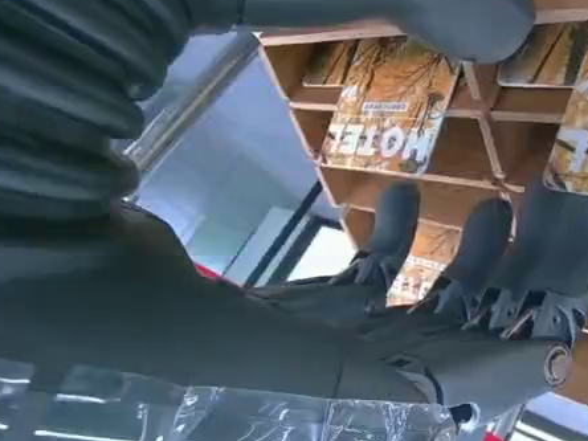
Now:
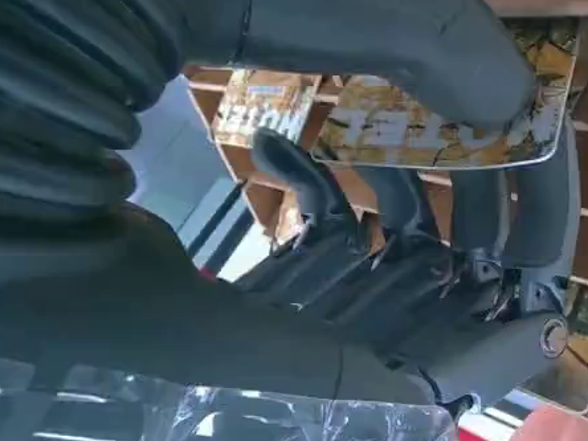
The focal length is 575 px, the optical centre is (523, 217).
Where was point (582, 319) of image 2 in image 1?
out of view
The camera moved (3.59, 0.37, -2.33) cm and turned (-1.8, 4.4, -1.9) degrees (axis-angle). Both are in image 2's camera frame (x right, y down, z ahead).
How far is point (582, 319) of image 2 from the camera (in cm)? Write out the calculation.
In image 1: out of view, so can't triangulate
Estimated depth: about 20.4 cm
